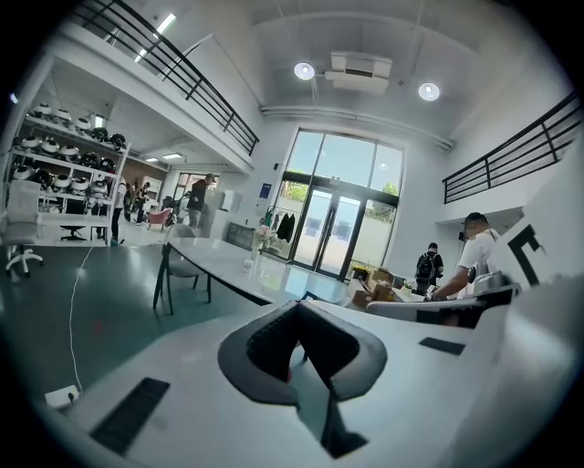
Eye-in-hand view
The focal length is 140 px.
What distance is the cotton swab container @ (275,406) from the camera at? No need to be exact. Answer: I'd need a view that shows the cotton swab container, and this one doesn't.
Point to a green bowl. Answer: No green bowl in view, so I can't say.
